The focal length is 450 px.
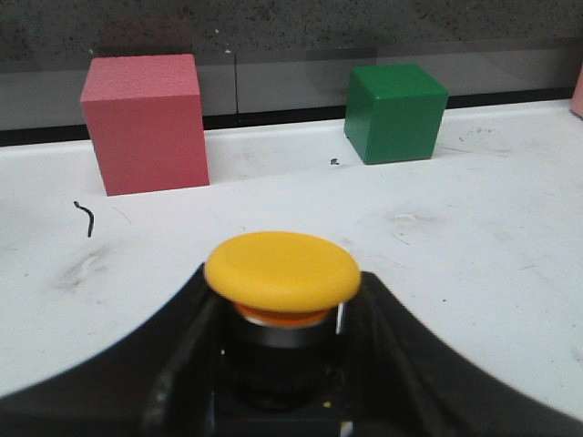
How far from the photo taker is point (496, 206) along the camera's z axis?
0.268 meters

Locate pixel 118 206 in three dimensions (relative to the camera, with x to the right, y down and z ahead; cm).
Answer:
(-9.9, 0.5, 25.6)

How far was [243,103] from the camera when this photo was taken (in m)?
0.334

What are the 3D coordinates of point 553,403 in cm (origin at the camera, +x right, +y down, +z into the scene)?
(9.9, 7.8, 17.0)

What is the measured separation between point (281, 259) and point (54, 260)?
16.0cm

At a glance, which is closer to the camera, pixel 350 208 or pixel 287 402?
pixel 287 402

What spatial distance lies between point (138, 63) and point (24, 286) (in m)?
0.137

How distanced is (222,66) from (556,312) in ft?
0.795

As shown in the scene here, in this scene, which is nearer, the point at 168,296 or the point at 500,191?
the point at 168,296

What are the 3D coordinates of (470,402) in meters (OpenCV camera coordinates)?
(0.026, 0.030, 0.066)

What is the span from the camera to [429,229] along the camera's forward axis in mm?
248

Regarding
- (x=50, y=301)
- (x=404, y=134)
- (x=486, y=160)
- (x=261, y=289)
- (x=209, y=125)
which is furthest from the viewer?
(x=209, y=125)

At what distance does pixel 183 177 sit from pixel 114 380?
207 mm

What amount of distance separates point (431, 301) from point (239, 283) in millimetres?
137

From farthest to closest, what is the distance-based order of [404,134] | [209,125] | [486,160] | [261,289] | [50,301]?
[209,125], [486,160], [404,134], [50,301], [261,289]

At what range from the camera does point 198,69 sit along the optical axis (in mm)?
304

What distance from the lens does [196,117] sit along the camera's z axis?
0.800 feet

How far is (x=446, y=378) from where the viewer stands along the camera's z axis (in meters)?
0.072

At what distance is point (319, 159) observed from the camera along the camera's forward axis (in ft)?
0.990

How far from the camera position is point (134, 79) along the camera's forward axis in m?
0.247

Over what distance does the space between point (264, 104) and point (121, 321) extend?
0.198 meters

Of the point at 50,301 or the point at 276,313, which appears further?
the point at 50,301

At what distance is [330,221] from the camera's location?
251mm
